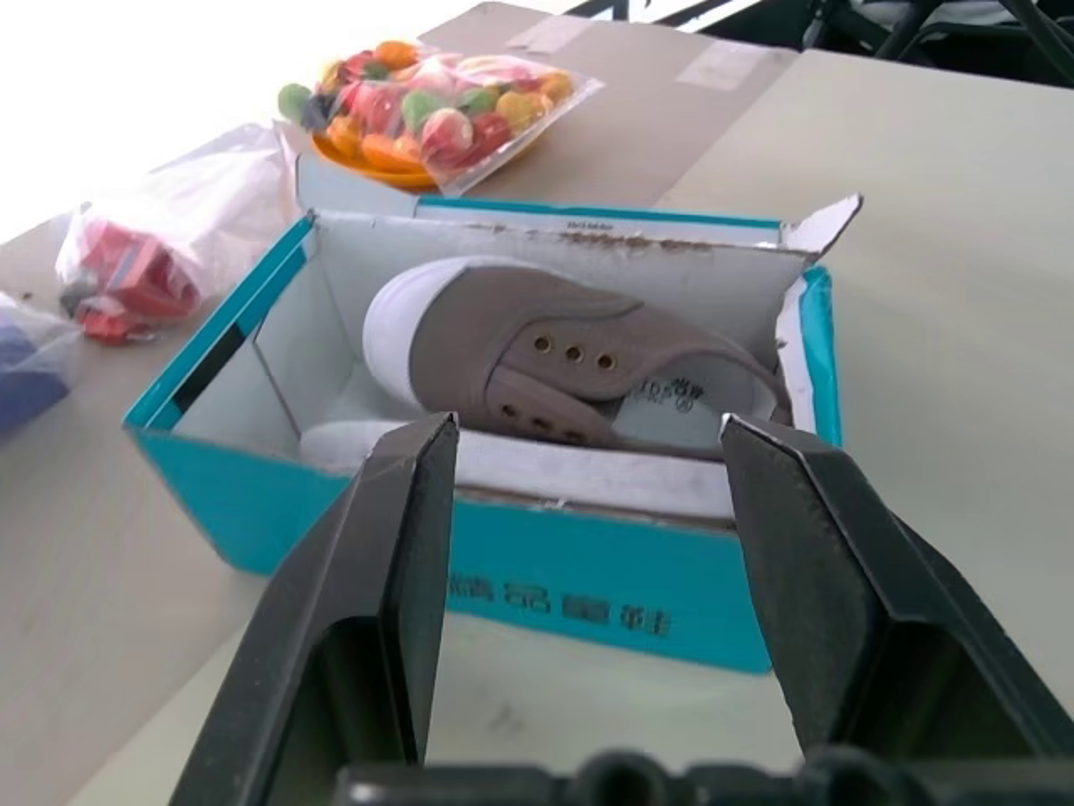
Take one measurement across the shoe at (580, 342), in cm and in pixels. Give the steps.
Physical span: about 6.3 cm
Opposite edges: (559, 442), (593, 288)
Span in pixels = sqrt((593 - 559)^2 + (442 - 288)^2) = 158 px
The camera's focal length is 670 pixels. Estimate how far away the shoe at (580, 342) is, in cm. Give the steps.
Depth = focal length * physical span / span in pixels = 670 * 6.3 / 158 = 26.7 cm
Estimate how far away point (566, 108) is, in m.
0.507
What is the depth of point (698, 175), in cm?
48.9
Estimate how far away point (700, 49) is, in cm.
67.0
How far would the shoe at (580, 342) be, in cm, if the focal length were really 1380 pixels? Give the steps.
Depth = focal length * physical span / span in pixels = 1380 * 6.3 / 158 = 55.0 cm
